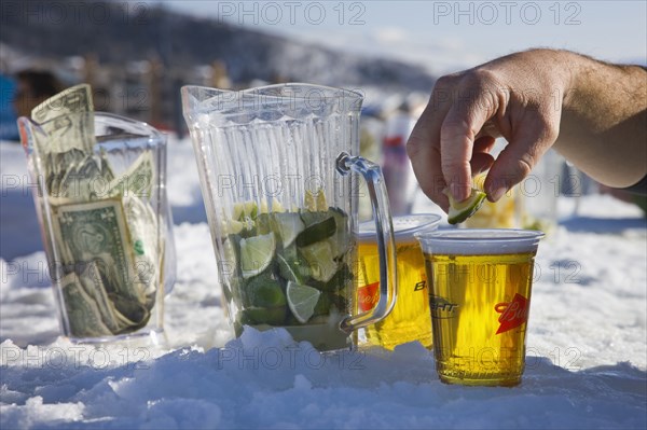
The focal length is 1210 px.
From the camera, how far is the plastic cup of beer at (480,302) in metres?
0.936 meters
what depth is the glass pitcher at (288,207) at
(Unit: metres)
1.004 meters
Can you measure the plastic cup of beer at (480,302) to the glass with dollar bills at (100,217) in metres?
0.400 meters
